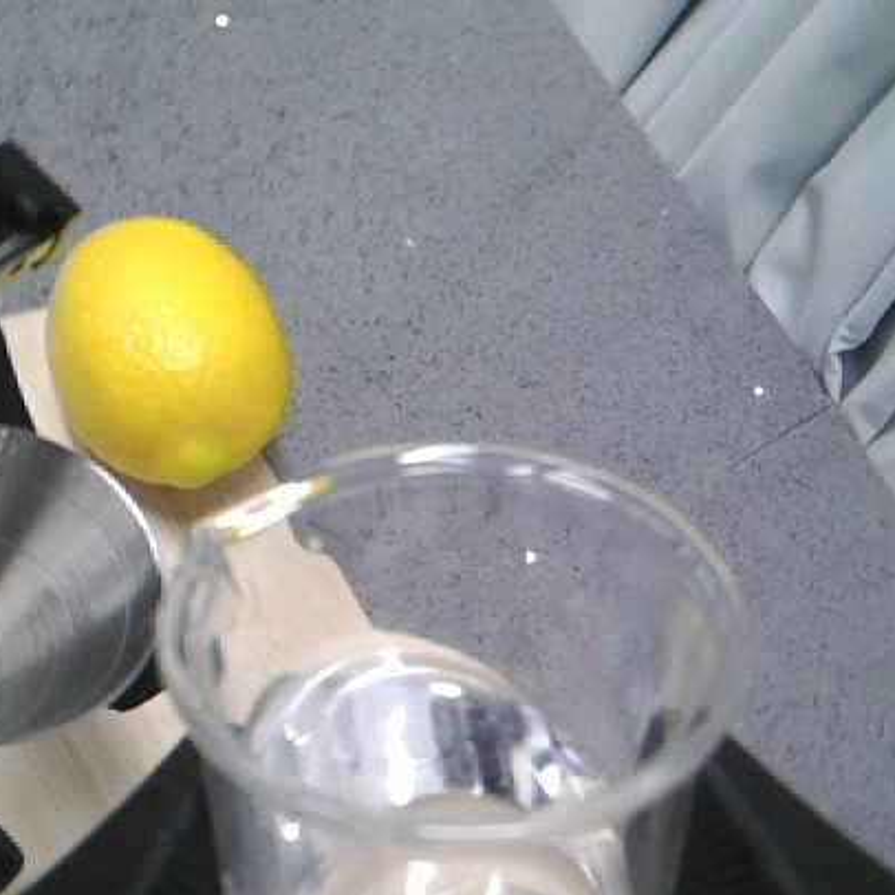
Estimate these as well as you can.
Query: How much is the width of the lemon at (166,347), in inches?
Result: Around 2.5in
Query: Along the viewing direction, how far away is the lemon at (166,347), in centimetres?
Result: Around 28.1cm
